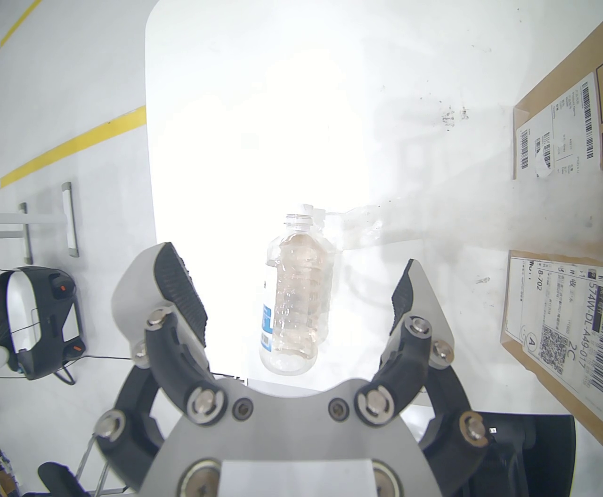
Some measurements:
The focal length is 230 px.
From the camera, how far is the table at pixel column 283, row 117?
0.270 m
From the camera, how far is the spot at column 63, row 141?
1.344 m
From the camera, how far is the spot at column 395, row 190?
0.240 m
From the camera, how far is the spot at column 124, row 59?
1.140 m
